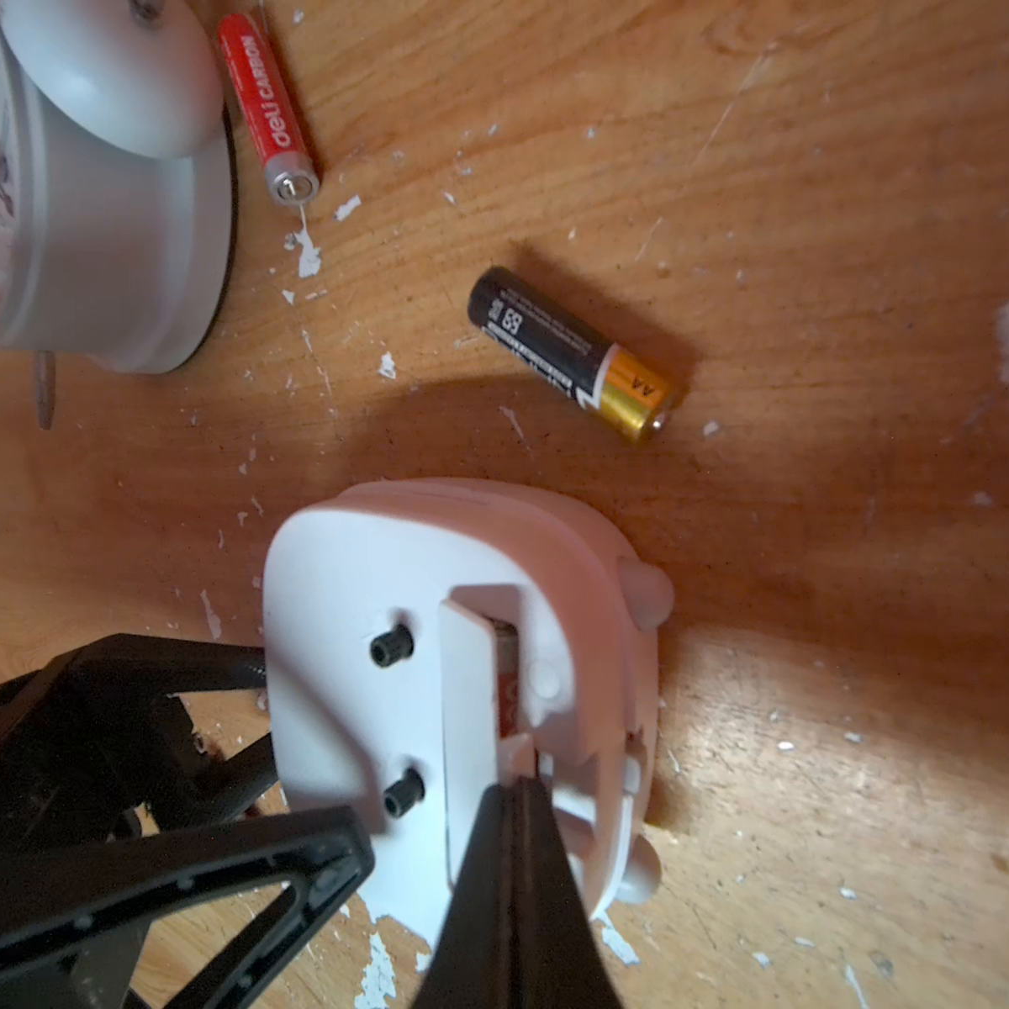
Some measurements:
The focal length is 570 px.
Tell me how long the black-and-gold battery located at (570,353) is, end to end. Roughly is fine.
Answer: 5 cm
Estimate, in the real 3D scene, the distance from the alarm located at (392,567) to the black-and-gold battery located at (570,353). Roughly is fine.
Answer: 5 cm
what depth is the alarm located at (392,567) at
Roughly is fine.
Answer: 11 cm
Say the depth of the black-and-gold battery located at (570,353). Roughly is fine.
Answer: 11 cm
